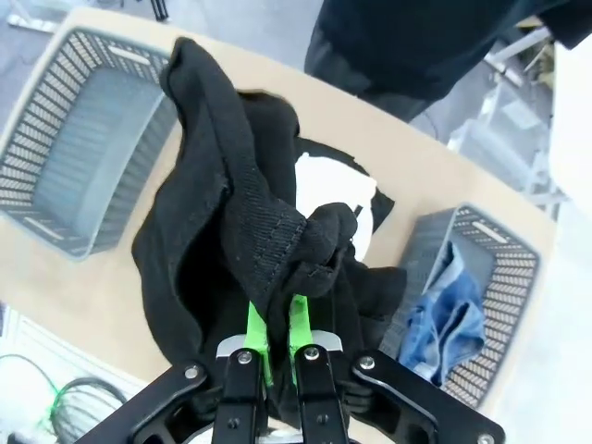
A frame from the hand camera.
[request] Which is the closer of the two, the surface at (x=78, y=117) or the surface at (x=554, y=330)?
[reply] surface at (x=78, y=117)
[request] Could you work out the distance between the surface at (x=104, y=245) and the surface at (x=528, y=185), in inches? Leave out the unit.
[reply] 77.0
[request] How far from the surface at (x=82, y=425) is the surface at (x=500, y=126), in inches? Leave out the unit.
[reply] 87.5
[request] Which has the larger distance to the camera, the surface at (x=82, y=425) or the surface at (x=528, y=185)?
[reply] surface at (x=528, y=185)
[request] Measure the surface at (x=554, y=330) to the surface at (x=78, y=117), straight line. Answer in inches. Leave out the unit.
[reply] 82.3
